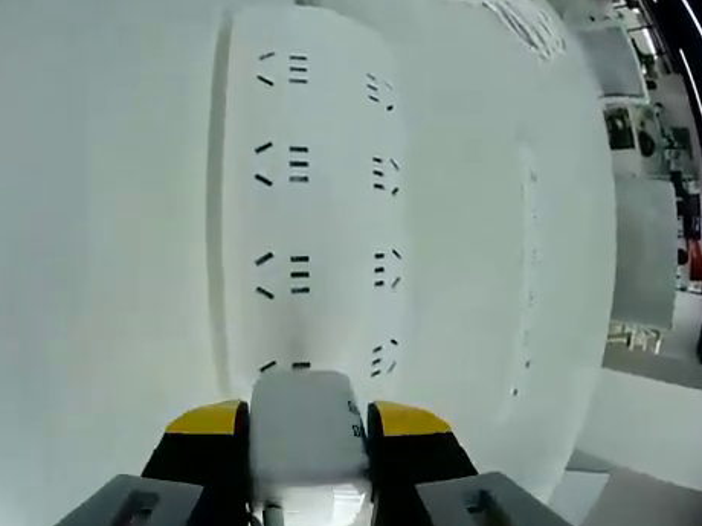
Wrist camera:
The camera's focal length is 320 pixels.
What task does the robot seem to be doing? Plugging a charger into a power strip
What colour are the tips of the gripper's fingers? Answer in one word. Yellow
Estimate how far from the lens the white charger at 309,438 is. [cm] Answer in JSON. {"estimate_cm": 8.1}
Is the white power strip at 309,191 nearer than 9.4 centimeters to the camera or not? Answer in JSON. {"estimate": false}
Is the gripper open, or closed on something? Closed on an object
